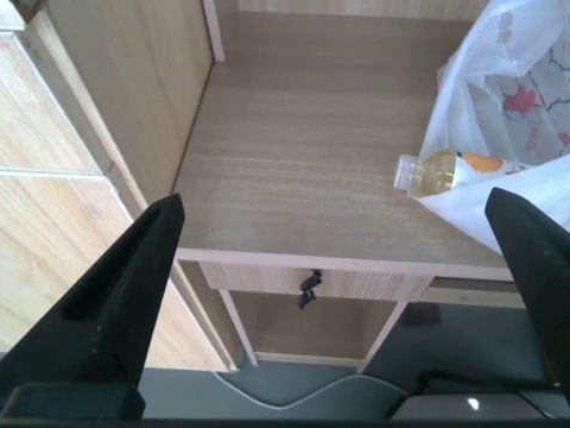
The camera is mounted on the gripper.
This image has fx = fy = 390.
Please tell me the depth of pixel (397, 176) as seen from the camera. Relative to the camera, pixel (397, 176) sits at a depth of 42.0cm.
How far is it from the small latch at (309, 285) over to pixel (397, 176)? Between the small latch at (309, 285) and pixel (397, 176), the distance is 15.7cm.
What is the depth value of pixel (462, 100)? Pixel (462, 100) has a depth from the camera of 49.6cm.
Between the bag at (534, 107) and pixel (164, 134), what's closest to the camera? Of the bag at (534, 107) and pixel (164, 134), the lower depth value goes to pixel (164, 134).
I'm checking: pixel (360, 48) further than 90cm from the camera? (Y/N) N.
